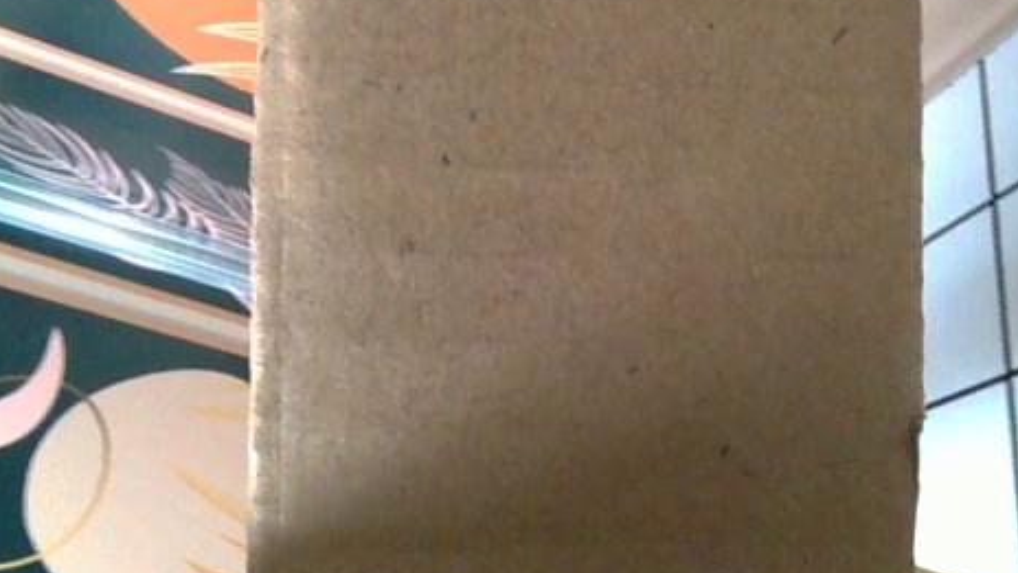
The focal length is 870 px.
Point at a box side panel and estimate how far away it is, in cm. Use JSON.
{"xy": [584, 306], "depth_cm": 6.7}
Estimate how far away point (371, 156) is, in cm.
6.6
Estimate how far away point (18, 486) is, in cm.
82.8
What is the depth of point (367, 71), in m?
0.07
